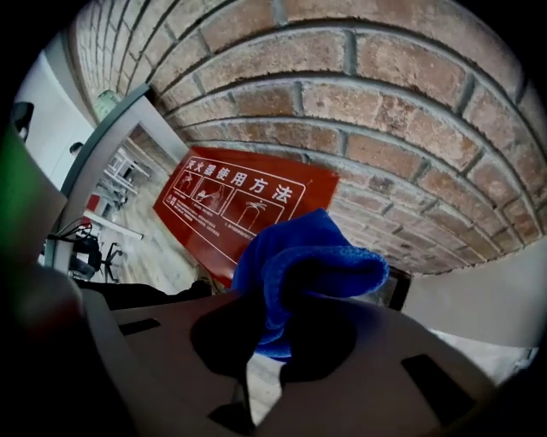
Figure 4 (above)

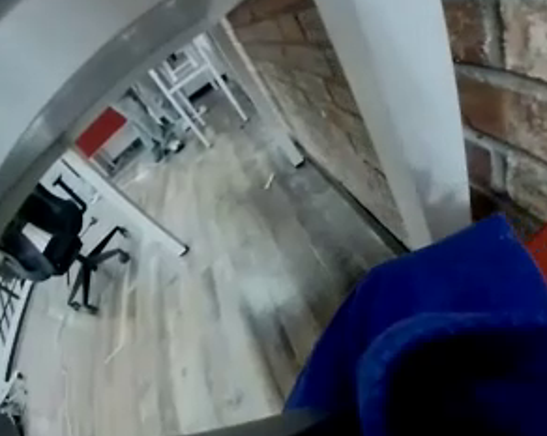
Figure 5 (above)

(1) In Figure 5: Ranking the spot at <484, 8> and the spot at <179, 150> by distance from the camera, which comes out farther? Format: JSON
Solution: {"result": "spot at <179, 150>"}
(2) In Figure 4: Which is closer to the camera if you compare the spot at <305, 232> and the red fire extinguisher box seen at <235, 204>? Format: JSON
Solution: {"result": "spot at <305, 232>"}
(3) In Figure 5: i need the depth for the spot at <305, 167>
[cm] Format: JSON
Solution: {"result_cm": 132.4}
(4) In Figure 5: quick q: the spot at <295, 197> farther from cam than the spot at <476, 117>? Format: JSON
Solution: {"result": true}
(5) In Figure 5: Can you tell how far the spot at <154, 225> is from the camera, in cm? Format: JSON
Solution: {"result_cm": 134.6}
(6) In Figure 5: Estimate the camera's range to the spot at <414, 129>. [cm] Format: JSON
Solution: {"result_cm": 16.1}
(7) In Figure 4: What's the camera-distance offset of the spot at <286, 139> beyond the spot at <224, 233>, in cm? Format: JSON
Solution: {"result_cm": 4.1}
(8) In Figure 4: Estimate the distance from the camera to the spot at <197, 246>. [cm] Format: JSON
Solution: {"result_cm": 17.4}
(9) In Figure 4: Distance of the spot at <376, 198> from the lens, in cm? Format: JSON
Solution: {"result_cm": 21.8}
